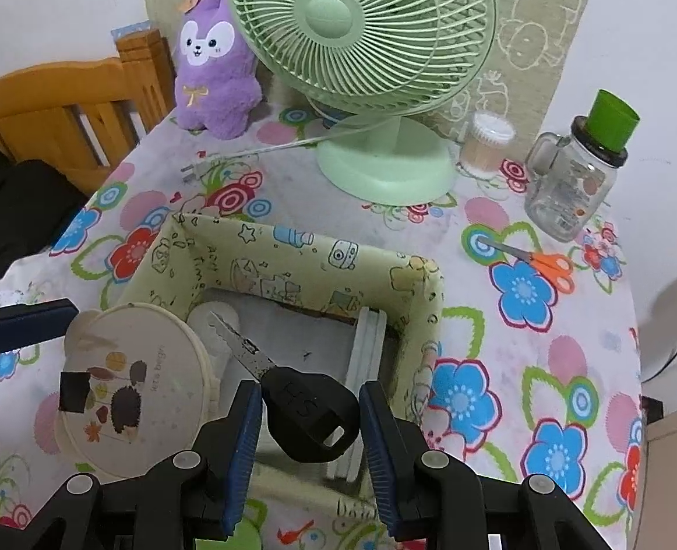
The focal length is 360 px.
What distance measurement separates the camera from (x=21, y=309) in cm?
10.5

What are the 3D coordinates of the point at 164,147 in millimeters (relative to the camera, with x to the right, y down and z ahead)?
(-249, -191, 455)

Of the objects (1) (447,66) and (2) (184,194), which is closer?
(1) (447,66)

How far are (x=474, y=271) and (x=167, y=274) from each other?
29.0cm

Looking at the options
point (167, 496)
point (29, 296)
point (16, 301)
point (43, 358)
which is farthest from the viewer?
point (16, 301)

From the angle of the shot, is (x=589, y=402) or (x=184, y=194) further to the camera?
(x=184, y=194)

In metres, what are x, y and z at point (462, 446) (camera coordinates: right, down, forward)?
(0.104, 0.137, 0.256)

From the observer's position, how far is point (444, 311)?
32.6cm

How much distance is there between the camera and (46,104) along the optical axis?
20.70 inches

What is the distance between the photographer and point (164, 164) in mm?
433

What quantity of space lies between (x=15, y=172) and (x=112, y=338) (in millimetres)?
963

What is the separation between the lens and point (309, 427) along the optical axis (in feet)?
0.37

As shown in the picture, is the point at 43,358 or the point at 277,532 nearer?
the point at 277,532

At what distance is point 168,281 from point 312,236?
4.49 inches

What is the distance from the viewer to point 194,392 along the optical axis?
11.9 cm

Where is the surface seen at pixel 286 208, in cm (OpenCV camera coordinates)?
(-5.6, -7.3, 38.9)

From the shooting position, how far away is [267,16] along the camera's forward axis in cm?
22.6

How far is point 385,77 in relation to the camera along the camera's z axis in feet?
0.80

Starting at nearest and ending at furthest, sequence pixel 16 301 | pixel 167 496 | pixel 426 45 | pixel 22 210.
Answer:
pixel 167 496
pixel 426 45
pixel 16 301
pixel 22 210

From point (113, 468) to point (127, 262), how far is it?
0.29 metres

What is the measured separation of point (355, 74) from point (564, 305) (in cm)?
31.1

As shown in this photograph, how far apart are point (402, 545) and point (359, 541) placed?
0.03 m

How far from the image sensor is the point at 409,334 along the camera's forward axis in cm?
23.6
